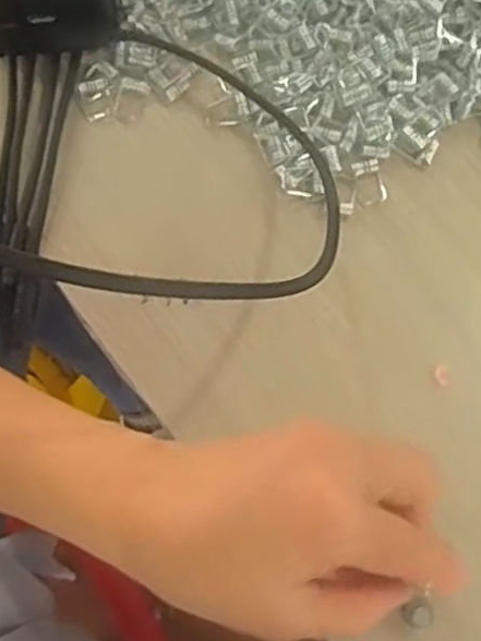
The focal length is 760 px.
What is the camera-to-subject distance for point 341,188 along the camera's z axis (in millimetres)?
372

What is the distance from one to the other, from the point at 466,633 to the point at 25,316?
24.1 centimetres

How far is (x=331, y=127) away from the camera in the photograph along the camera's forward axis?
378 mm

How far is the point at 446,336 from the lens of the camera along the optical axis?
14.10 inches

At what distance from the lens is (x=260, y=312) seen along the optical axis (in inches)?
14.24

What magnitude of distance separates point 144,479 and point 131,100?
0.214 metres

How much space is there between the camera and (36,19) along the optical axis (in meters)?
0.383

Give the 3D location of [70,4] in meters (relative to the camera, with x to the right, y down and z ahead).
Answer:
(-0.086, -0.159, 0.377)

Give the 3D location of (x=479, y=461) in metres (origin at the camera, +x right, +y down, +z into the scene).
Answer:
(0.107, 0.063, 0.337)

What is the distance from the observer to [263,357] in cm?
35.7

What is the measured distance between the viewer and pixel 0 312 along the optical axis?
369 millimetres

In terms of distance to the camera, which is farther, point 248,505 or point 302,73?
point 302,73

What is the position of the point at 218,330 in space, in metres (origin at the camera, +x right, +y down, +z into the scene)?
(-0.010, 0.005, 0.358)

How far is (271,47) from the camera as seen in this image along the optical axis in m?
0.393

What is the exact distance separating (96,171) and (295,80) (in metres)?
0.112

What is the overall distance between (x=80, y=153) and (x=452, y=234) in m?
0.192

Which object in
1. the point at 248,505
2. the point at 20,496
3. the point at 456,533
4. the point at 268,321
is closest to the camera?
the point at 248,505

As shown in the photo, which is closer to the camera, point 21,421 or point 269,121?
point 21,421

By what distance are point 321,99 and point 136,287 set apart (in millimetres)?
216

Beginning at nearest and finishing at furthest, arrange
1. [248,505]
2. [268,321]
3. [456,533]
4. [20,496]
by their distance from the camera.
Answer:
[248,505]
[20,496]
[456,533]
[268,321]

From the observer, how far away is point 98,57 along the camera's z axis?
1.296ft

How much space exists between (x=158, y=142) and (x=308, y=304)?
0.115m

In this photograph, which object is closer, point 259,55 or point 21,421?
point 21,421
